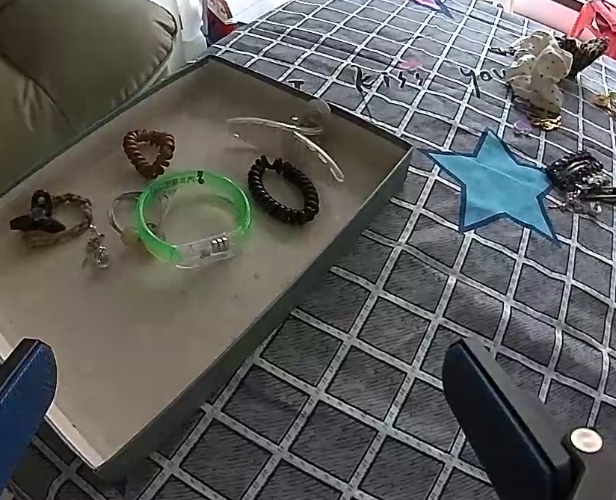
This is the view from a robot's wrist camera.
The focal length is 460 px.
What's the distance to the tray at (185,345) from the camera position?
approx. 259 millimetres
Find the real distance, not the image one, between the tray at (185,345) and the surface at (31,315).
approx. 109 millimetres
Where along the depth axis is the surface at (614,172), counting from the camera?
approx. 380 millimetres
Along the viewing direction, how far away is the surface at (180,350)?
approx. 257 millimetres
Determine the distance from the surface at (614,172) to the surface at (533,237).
approx. 158 millimetres
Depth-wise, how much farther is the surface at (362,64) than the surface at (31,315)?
approx. 191 millimetres
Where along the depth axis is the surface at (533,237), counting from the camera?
approx. 325 millimetres
